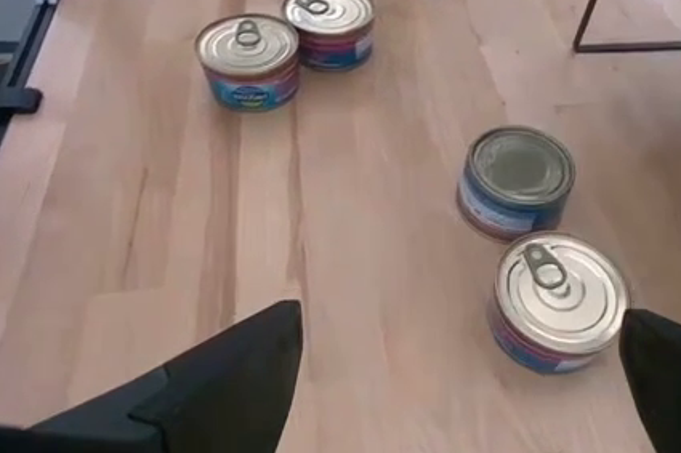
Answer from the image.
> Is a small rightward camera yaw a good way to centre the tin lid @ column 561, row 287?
yes
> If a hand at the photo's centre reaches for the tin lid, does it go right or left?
right
